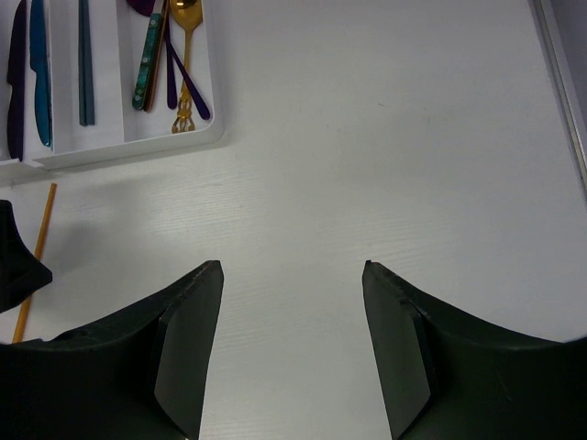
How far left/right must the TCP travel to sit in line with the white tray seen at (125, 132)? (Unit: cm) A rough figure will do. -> 18 centimetres to the left
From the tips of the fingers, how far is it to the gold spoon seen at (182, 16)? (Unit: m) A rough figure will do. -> 0.39 metres
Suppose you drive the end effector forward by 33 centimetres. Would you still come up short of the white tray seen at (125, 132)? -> No
